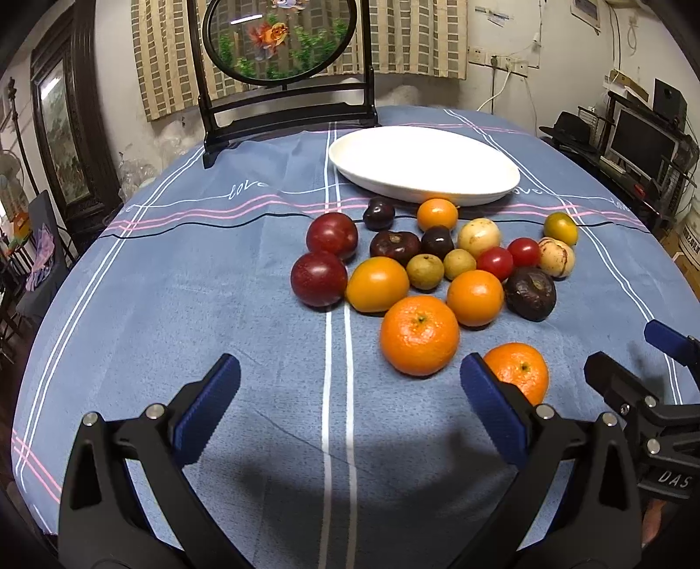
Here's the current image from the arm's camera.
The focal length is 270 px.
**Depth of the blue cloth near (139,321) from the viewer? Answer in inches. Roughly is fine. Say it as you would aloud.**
Seven inches

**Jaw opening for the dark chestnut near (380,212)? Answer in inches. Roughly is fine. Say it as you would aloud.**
One inch

